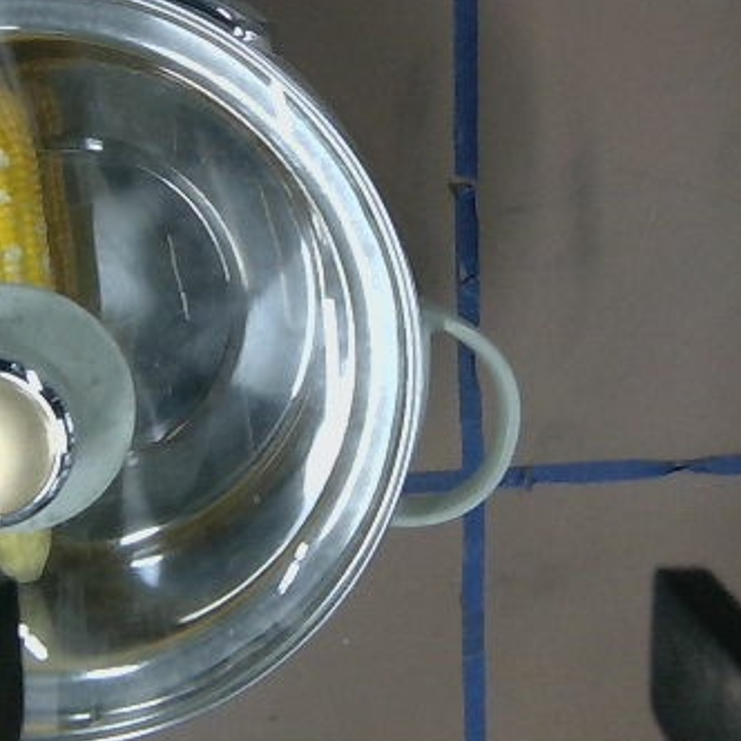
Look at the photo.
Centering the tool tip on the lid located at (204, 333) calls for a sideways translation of 3 centimeters to the left.
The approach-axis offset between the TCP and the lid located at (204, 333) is 24 centimeters.
